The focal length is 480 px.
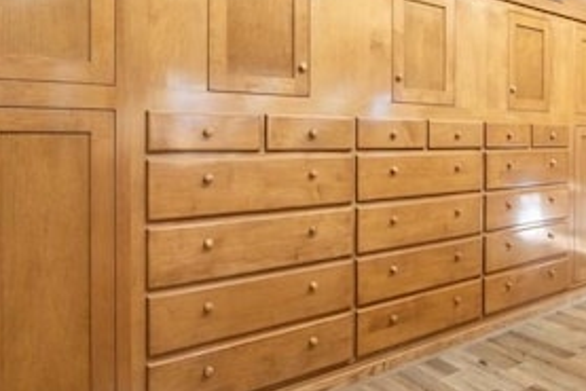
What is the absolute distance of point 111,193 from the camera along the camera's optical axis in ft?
5.56

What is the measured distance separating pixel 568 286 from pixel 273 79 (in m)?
2.51

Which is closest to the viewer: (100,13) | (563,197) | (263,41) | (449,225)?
(100,13)

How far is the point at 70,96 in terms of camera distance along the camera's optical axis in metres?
1.60

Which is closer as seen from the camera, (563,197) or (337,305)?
(337,305)

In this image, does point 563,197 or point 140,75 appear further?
point 563,197

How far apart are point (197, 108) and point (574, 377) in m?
2.10

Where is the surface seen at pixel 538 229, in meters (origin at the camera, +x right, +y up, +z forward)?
(1.57, -0.19, 2.92)

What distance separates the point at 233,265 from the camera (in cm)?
192

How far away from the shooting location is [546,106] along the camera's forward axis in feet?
9.40

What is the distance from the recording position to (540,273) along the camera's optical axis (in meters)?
2.96

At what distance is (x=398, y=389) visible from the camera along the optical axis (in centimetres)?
223

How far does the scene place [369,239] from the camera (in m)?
2.23

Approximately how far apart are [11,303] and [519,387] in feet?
6.69

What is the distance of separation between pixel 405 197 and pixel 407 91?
0.52 m

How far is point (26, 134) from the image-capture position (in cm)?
157

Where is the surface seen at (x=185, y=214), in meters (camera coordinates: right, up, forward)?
(-0.37, -0.05, 1.81)

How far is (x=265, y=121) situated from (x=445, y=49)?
3.74ft

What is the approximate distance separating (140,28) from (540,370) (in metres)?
2.34

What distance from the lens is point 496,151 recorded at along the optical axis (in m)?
2.64

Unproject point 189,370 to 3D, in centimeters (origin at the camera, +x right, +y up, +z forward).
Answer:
(-35, -61, 189)

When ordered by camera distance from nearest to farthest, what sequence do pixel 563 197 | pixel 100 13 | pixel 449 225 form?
pixel 100 13, pixel 449 225, pixel 563 197

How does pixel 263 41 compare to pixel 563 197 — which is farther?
pixel 563 197
